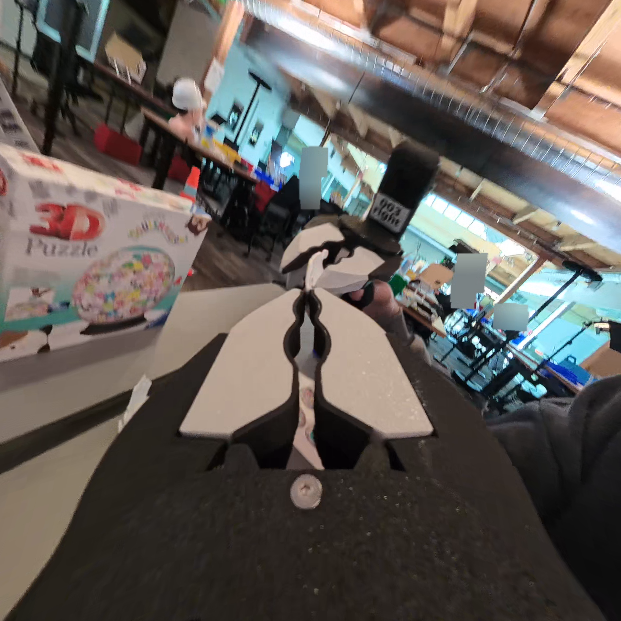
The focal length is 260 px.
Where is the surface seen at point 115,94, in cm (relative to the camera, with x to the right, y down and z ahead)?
(-281.8, -312.2, 377.3)

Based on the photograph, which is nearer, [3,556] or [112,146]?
[3,556]

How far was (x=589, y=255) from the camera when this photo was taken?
4.855 m

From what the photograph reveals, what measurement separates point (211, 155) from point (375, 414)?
105.48 inches

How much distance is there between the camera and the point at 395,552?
4.2 cm

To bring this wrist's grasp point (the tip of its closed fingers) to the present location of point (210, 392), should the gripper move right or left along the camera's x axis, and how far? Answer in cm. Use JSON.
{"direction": "left", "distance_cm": 2.7}

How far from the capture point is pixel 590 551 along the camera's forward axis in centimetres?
23.9

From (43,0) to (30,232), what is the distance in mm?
1487

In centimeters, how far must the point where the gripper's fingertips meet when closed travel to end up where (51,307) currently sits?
28.3

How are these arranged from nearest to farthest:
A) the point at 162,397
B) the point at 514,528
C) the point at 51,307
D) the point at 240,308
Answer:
the point at 514,528 < the point at 162,397 < the point at 51,307 < the point at 240,308

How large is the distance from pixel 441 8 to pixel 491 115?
123.0 cm

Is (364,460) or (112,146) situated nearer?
(364,460)

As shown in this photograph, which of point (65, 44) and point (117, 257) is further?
point (65, 44)

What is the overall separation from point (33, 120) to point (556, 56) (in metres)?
5.512

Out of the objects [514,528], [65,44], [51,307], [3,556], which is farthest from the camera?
[65,44]

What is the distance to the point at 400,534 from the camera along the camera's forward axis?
1.72 inches

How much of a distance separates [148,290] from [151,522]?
1.201ft

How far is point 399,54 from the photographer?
324.8 centimetres

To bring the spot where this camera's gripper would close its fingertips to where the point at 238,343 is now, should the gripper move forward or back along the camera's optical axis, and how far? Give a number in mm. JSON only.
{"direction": "back", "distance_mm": 53}

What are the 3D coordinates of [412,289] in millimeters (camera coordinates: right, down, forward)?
(1127, -230, 2867)

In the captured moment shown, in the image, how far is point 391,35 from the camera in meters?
3.299

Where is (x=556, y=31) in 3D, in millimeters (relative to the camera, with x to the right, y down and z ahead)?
(2279, -2588, 2414)

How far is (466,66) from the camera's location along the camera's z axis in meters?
3.077

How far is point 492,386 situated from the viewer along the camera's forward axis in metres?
3.481

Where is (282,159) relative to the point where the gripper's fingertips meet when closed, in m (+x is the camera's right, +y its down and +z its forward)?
(-0.437, -2.351, 3.942)

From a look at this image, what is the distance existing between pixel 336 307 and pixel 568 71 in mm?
3790

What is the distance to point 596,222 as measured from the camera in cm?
317.1
